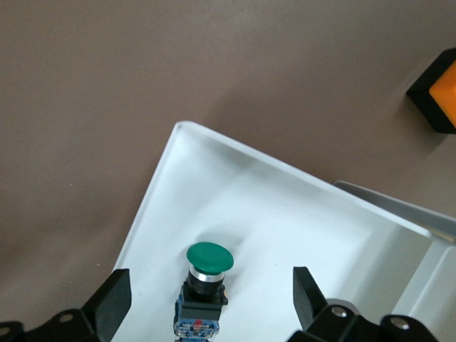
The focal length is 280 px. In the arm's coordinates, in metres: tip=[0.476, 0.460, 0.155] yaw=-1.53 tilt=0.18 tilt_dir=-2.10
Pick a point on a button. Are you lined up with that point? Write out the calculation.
Button: pixel (202, 284)
Where the gripper would land: (203, 225)
Error right in the picture ≈ -0.004 m
Error up in the picture ≈ -0.038 m
Picture right, in the arm's axes = (cos(yaw), sin(yaw)) = (cos(-1.53), sin(-1.53)) = (0.041, -0.999)
Picture up, in the arm's axes = (-sin(yaw), cos(yaw)) = (0.999, 0.041)
Move = error right * picture right + error up * picture up = -0.004 * (0.041, -0.999) + (-0.038) * (0.999, 0.041) = (-0.038, 0.002) m
Target = tip + move = (0.476, 0.460) + (-0.038, 0.002) = (0.438, 0.462) m
Length of the move = sqrt((-0.038)^2 + 0.002^2) = 0.038 m
Lined up (within 0.02 m)? 0.038 >= 0.02, so no
